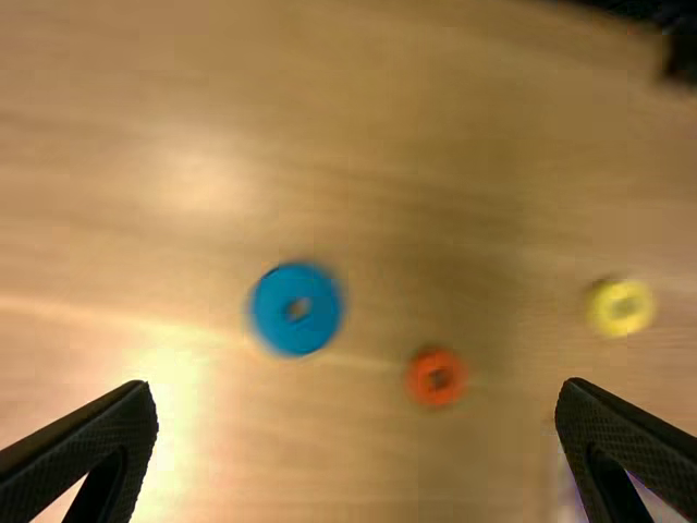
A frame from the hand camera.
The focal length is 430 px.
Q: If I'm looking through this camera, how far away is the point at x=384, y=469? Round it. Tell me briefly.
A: The point at x=384, y=469 sits 13 inches from the camera.
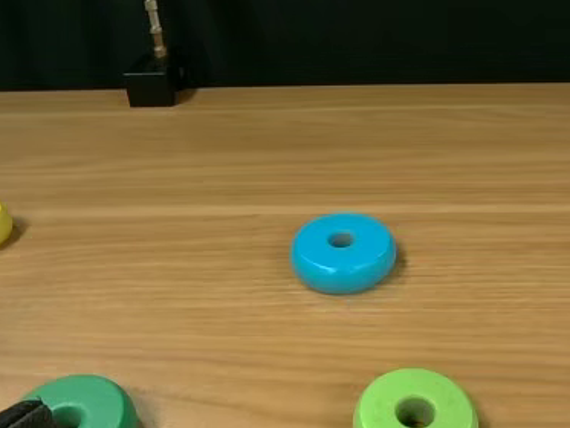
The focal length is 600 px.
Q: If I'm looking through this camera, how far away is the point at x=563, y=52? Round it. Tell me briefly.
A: The point at x=563, y=52 sits 25 inches from the camera.
